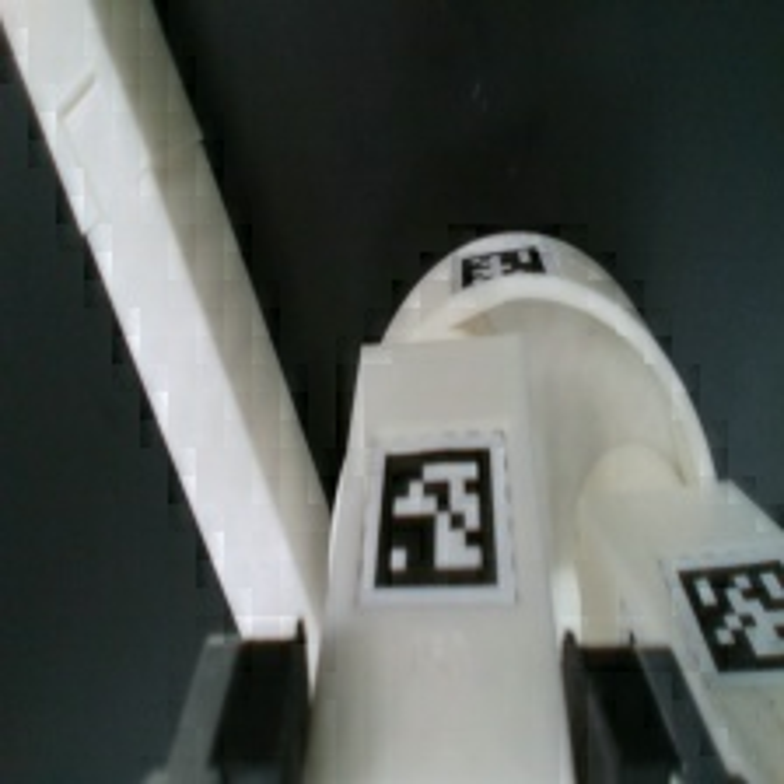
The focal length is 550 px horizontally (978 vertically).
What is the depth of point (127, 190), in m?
0.136
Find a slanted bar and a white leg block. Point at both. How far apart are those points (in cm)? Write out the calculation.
Slanted bar: at (159, 316), depth ≈ 14.2 cm
White leg block: at (439, 526), depth ≈ 8.7 cm
Offset across the image ≈ 7.1 cm
Depth offset = 14.2 - 8.7 = 5.5 cm
Total distance = √(offset across the image² + depth offset²) = √(7.1² + 5.5²) = 9.0 cm
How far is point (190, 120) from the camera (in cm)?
16.1
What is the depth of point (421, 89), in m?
0.155
